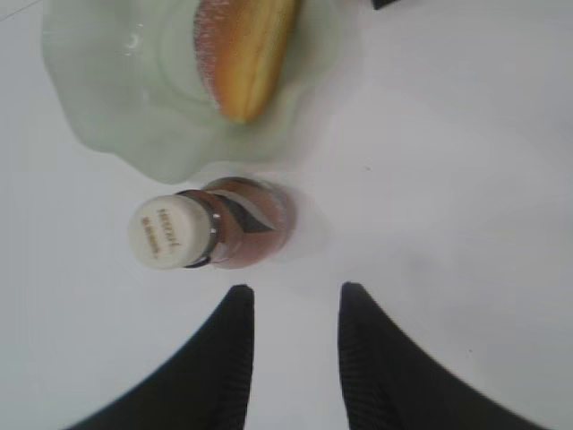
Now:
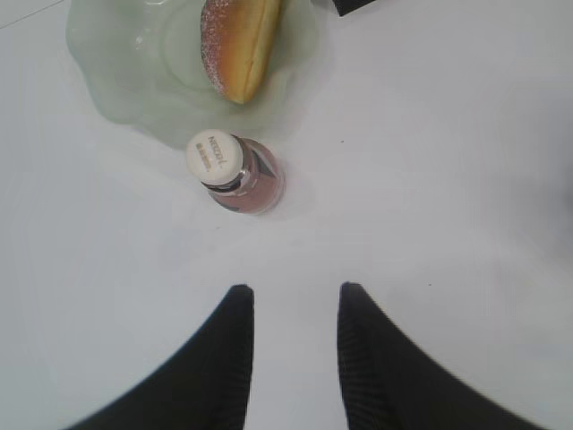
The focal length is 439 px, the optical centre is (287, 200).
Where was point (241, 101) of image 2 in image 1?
[242, 122]
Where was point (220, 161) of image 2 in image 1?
[172, 244]
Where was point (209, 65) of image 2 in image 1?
[204, 79]
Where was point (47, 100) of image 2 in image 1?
[36, 112]
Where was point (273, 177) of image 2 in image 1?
[267, 231]
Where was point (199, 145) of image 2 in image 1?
[145, 220]
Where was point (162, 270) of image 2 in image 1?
[155, 313]
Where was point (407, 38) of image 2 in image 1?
[462, 37]
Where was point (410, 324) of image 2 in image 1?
hidden
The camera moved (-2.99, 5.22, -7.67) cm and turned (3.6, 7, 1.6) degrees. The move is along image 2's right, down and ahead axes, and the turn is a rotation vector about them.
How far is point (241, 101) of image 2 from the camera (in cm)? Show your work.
Same point in image 1: (242, 122)
Lens distortion: small
Corrected for the turn = (242, 122) rotated by (-3.6, -7, -1.6) degrees = (186, 151)
Shift in x = 186 − 241 = -55 px
Pixels from centre = 186 − 287 = -101 px
Depth = (focal length × move right − pixels from centre × move ahead) ÷ shift = (439 × (-2.99) − (-101) × (-7.67)) ÷ (-55) = (-1312.61 − 774.67) ÷ (-55) = -2087.28 ÷ (-55) = 38.0 cm
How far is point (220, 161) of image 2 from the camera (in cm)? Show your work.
Same point in image 1: (172, 244)
Lens distortion: small
Corrected for the turn = (172, 244) rotated by (-3.6, -7, -1.6) degrees = (113, 279)
Shift in y = 279 − 161 = 118 px
Pixels from centre = 279 − 200 = 79 px
Depth = (focal length × move down − pixels from centre × move ahead) ÷ shift = (439 × 5.22 − 79 × (-7.67)) ÷ 118 = (2291.58 − (-605.93)) ÷ 118 = 2897.51 ÷ 118 = 24.6 cm
